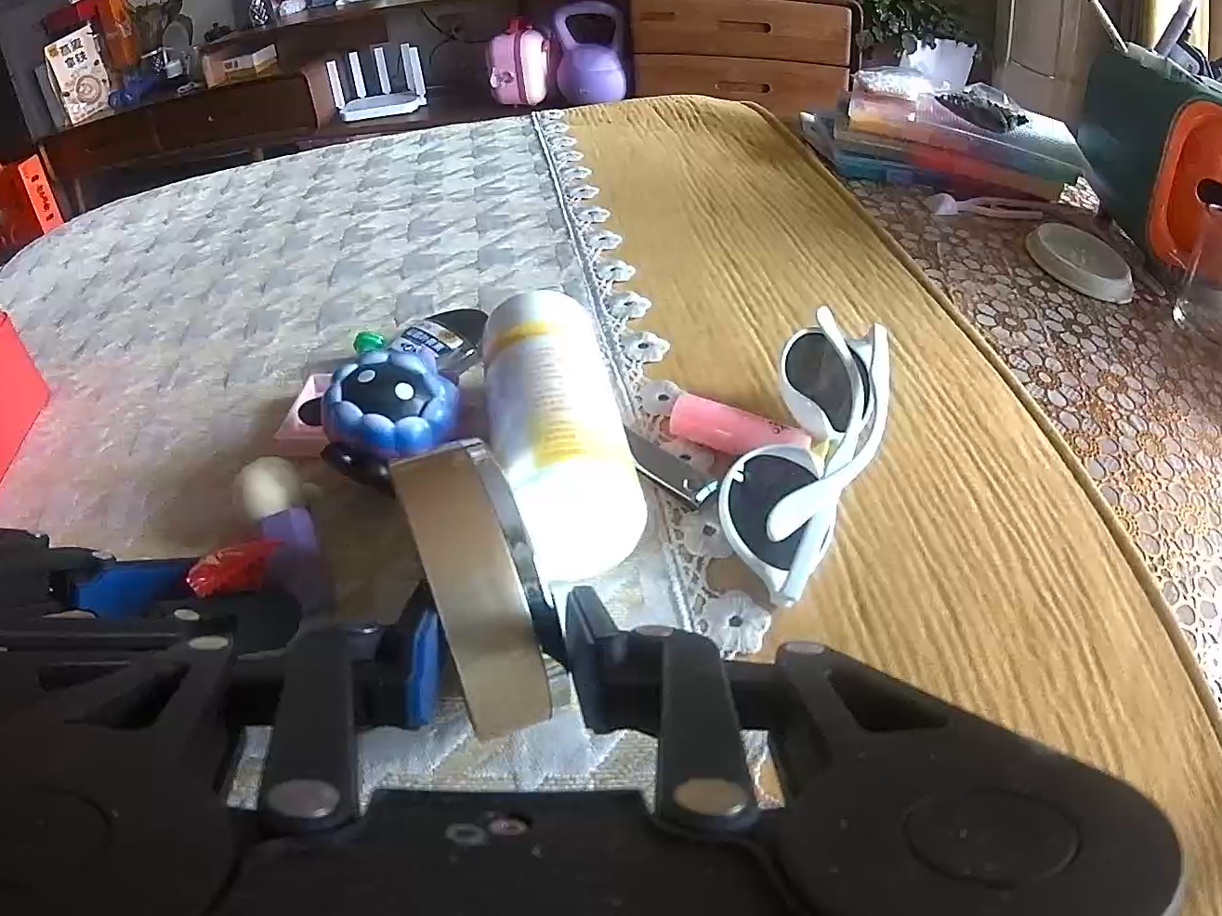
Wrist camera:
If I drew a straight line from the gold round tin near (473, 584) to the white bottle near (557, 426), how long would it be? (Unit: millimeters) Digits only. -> 91
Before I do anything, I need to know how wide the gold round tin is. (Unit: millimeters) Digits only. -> 16
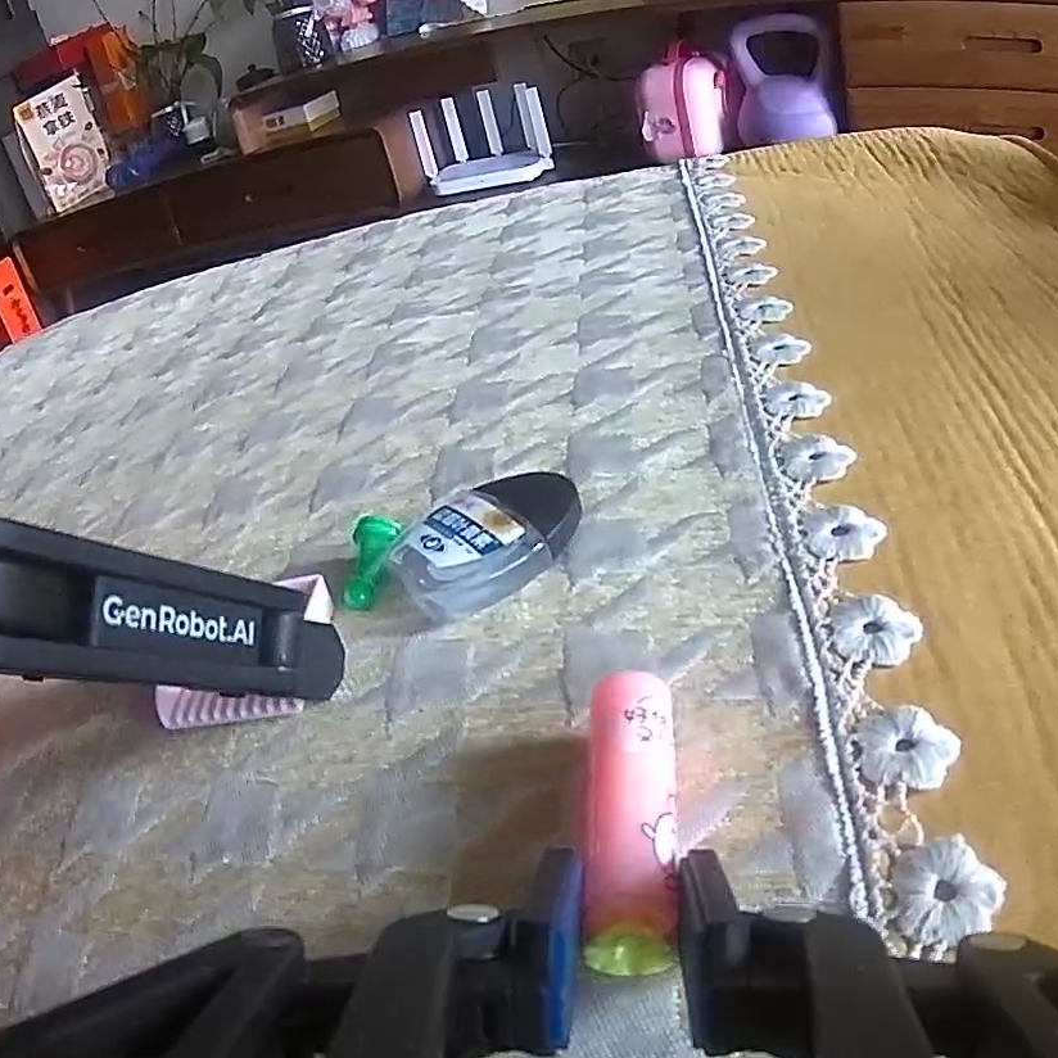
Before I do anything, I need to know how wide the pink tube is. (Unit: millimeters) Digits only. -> 15
